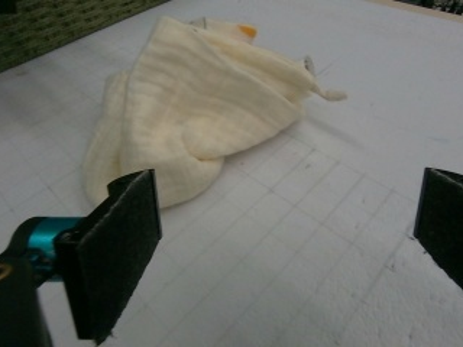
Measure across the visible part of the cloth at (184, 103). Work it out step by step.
True span ≈ 14.4 cm
Edges: (84, 169), (267, 49)
Span in the image = √((267 - 84)² + (169 - 49)²) = 219 px
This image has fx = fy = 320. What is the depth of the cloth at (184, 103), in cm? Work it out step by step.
Depth = focal length · true span / span in the image = 320 · 14.4 / 219 = 21.0 cm
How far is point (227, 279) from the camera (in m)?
0.16
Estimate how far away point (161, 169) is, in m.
0.18
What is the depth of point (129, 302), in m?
0.16
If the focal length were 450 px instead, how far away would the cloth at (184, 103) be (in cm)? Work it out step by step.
Depth = focal length · true span / span in the image = 450 · 14.4 / 219 = 29.6 cm
